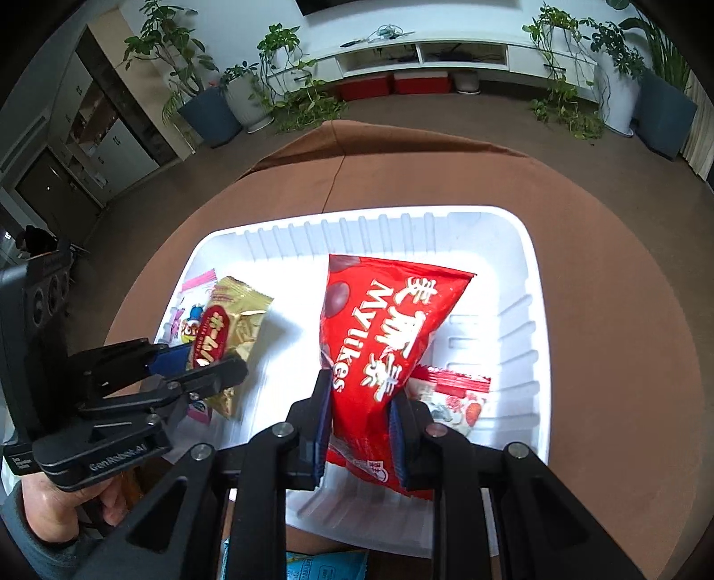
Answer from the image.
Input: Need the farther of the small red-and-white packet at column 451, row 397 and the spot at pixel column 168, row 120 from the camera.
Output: the spot at pixel column 168, row 120
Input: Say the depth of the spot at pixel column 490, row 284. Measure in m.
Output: approximately 0.160 meters
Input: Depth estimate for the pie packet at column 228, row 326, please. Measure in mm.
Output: approximately 150 millimeters
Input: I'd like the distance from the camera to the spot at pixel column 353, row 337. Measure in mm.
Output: approximately 107 millimeters
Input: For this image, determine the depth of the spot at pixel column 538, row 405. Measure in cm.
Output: approximately 10.1 centimeters
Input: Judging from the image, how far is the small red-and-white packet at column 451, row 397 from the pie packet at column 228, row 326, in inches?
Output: approximately 5.1 inches
